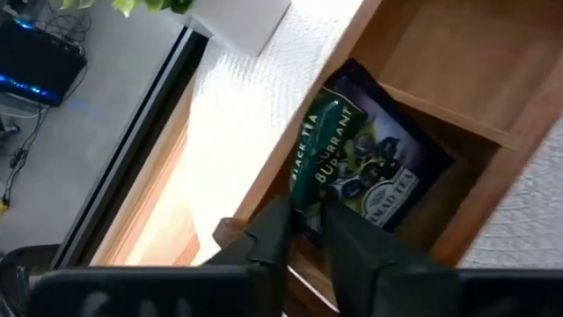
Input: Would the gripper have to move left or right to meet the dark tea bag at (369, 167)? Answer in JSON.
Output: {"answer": "right"}
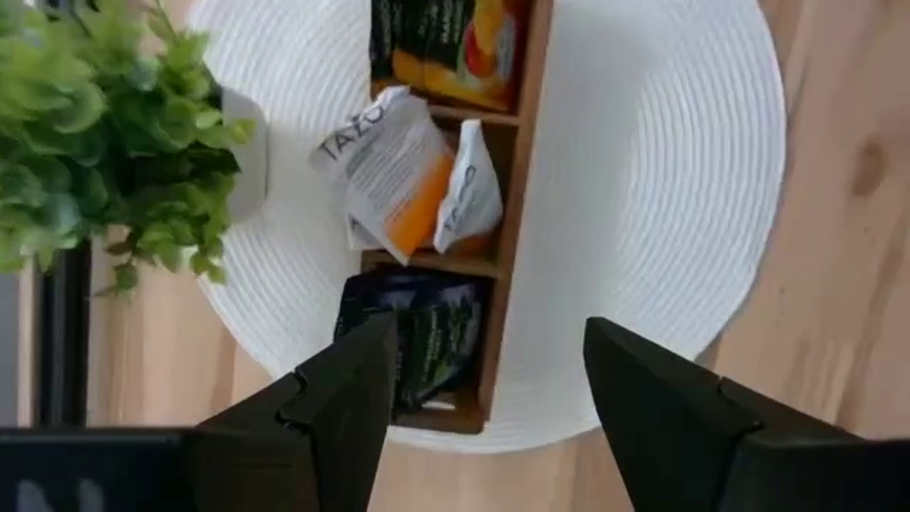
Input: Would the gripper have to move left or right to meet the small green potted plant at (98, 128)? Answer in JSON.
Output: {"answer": "left"}
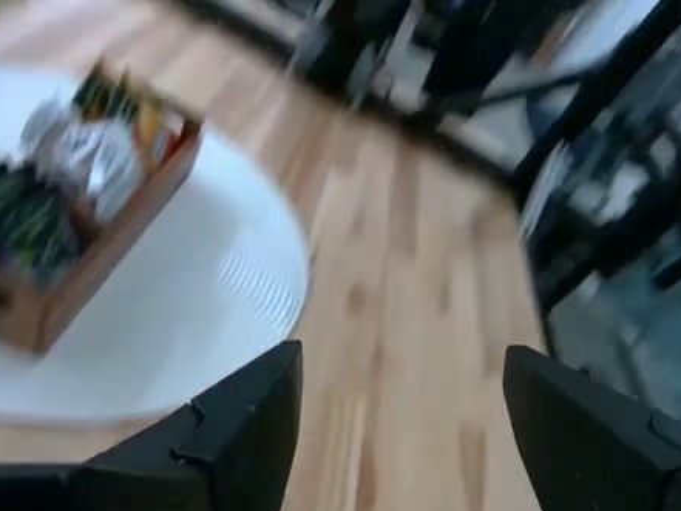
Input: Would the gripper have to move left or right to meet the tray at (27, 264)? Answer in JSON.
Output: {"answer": "left"}
